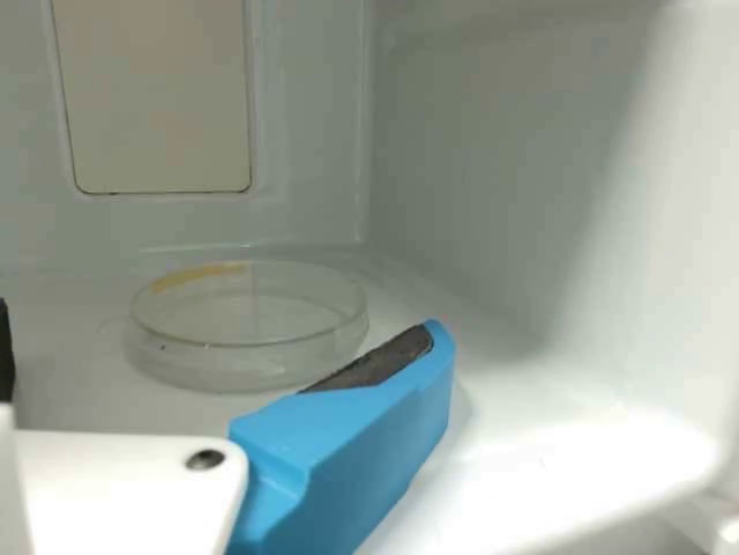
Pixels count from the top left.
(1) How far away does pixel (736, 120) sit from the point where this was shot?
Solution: Looks like 10.6 cm.
